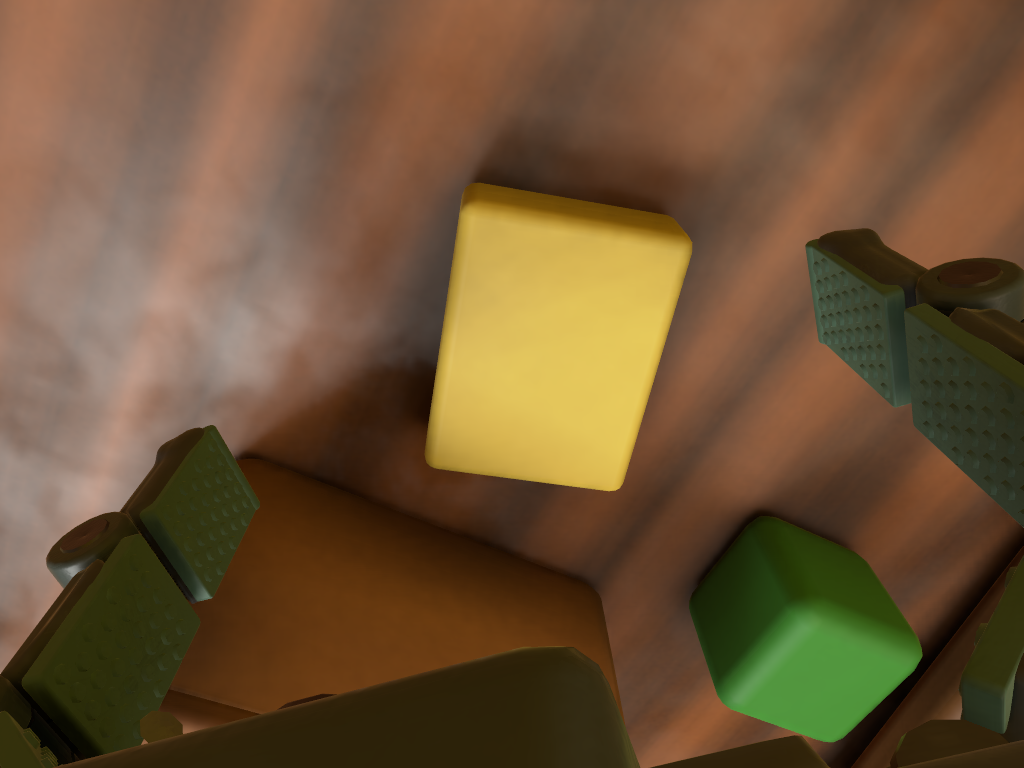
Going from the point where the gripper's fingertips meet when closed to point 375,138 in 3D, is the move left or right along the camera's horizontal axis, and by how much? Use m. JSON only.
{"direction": "left", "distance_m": 0.036}

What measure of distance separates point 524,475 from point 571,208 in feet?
0.253

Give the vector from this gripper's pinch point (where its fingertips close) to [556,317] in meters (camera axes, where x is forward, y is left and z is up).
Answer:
(0.022, -0.012, 0.017)

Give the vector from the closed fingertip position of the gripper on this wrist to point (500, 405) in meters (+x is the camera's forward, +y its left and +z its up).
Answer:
(0.033, 0.003, -0.006)

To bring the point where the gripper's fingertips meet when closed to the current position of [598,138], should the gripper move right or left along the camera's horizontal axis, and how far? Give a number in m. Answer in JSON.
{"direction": "right", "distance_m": 0.023}

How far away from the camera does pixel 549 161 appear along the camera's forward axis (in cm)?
20.0

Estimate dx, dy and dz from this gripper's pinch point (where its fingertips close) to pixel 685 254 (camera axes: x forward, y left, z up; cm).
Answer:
(1.5, -4.4, 3.2)

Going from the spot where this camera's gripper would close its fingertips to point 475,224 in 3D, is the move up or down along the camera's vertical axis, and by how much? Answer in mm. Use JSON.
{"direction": "up", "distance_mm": 38}

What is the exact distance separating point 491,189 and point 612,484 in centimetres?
9.1

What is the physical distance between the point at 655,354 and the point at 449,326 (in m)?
0.056

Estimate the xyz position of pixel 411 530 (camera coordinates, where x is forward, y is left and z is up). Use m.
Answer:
(0.243, 0.033, -0.048)

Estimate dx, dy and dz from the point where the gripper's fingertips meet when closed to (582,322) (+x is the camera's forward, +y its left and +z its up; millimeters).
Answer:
(23, -18, 16)

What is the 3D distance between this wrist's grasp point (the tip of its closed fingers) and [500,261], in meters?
0.033

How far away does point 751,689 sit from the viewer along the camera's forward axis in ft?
0.744

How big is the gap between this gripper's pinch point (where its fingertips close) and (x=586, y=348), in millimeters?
34

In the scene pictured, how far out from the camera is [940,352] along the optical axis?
0.115m

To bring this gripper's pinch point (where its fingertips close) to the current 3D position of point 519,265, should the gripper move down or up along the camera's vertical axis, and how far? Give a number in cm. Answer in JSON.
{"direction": "up", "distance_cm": 2.9}

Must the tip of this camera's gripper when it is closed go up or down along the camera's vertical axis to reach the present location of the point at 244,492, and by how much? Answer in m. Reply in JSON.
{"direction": "down", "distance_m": 0.027}

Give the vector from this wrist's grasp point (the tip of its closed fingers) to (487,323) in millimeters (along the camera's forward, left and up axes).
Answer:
(22, 6, 15)

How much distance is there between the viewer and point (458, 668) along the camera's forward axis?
0.109 feet
